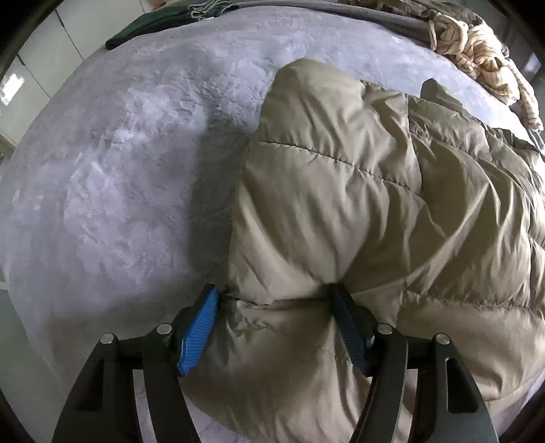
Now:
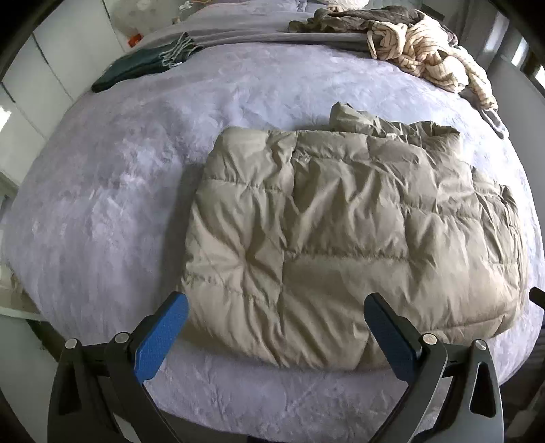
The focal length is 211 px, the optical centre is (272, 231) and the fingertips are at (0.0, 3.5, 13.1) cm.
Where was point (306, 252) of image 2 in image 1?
[434, 295]
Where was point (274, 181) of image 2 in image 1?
[398, 168]
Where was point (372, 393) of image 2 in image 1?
out of view
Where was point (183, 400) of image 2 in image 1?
out of view
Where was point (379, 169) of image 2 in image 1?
[515, 182]
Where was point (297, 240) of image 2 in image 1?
[432, 276]
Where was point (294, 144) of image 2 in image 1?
[406, 112]
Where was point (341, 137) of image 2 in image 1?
[464, 121]
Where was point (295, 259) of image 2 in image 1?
[419, 305]
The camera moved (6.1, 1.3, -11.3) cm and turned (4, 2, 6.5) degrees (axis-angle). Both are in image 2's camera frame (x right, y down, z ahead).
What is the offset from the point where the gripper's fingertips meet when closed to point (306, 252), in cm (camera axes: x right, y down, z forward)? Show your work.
Same point in image 1: (434, 295)
Lens distortion: too large to triangulate
Depth by eye ≈ 19.4 cm
Right of the camera = (x − centre x) × depth ÷ focal length = (306 − 272) × 19.4 ÷ 211 = 3.1 cm
Down from the camera = (y − centre y) × depth ÷ focal length = (252 − 231) × 19.4 ÷ 211 = 1.9 cm
From the fingertips = (right, down, depth) − fingertips = (3.1, 1.9, 19.4) − (0.0, 3.5, 13.1) = (3.1, -1.6, 6.3) cm
Between the fingers? no
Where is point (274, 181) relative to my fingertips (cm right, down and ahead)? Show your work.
Same point in image 1: (398, 168)
Lens distortion: too large to triangulate
Depth by eye ≈ 21.9 cm
Right of the camera = (x − centre x) × depth ÷ focal length = (274 − 272) × 21.9 ÷ 211 = 0.2 cm
Down from the camera = (y − centre y) × depth ÷ focal length = (181 − 231) × 21.9 ÷ 211 = -5.2 cm
From the fingertips = (right, down, depth) − fingertips = (0.2, -5.2, 21.9) − (0.0, 3.5, 13.1) = (0.2, -8.7, 8.8) cm
Between the fingers? no
